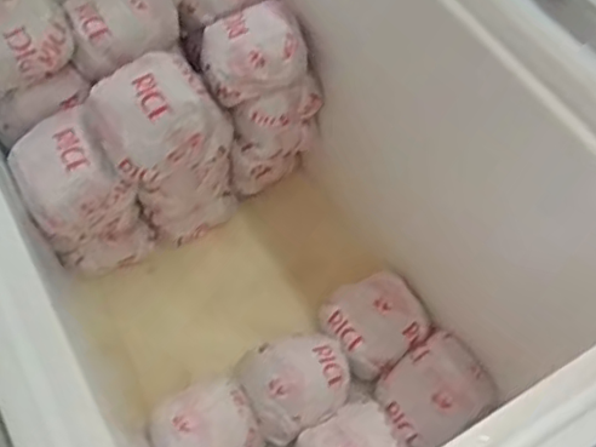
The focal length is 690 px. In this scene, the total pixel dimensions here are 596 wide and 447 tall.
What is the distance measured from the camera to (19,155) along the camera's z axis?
1.588 feet

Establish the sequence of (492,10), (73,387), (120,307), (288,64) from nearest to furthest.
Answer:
(73,387), (492,10), (288,64), (120,307)

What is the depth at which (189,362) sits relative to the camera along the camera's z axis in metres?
0.57

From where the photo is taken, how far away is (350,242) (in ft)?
1.99

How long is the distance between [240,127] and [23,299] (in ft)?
0.97

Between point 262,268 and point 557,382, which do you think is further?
point 262,268

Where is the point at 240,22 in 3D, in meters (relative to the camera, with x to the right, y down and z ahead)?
(-0.043, -0.151, 0.517)

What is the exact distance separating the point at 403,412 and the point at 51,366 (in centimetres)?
32.1

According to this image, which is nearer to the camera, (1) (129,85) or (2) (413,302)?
(1) (129,85)

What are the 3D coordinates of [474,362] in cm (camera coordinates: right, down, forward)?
(13.2, 10.4, 52.1)

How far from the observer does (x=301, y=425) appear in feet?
1.67

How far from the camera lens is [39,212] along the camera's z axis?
486 mm

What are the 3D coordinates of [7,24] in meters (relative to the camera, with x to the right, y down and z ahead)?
(-0.201, -0.137, 0.473)

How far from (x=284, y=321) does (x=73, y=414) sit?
0.34 m

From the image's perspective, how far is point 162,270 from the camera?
62.0cm

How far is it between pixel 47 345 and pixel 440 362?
32.2 cm

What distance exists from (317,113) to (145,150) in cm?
17.2

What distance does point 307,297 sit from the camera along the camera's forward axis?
59.5 centimetres

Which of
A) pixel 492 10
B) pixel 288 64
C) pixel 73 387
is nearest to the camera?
pixel 73 387

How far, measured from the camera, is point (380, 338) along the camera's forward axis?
21.06 inches

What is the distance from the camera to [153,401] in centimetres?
54.3

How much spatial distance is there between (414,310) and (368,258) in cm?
7.1

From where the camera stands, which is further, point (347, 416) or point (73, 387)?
point (347, 416)
